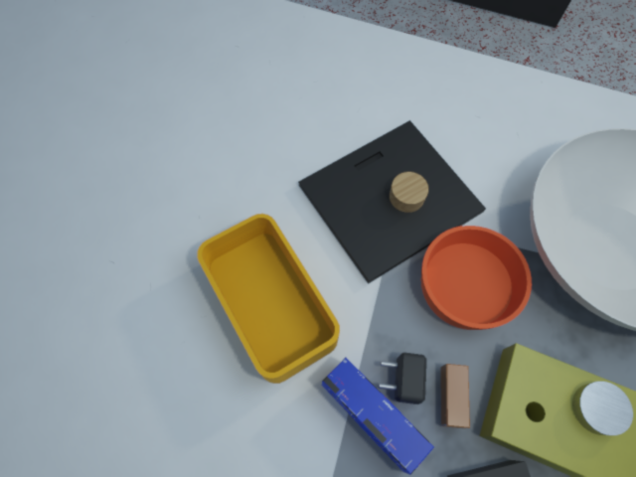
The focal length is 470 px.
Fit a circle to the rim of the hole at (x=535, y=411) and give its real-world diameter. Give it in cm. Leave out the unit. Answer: 1.6
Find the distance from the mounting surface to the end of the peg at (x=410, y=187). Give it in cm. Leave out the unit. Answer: 1.9
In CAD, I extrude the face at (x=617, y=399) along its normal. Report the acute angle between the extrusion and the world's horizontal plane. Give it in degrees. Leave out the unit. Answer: 90
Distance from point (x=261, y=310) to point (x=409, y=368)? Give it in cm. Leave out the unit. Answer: 14.4
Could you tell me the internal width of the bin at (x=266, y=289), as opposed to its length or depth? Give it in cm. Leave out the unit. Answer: 7.0
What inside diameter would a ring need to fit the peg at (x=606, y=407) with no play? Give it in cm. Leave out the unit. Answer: 4.0
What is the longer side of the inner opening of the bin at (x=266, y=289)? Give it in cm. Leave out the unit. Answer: 13.1
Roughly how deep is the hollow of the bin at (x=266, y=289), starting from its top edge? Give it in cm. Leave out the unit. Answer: 3.8
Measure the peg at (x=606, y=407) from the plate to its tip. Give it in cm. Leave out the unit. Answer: 1.3
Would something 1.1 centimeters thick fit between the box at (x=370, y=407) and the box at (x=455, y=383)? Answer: Yes.
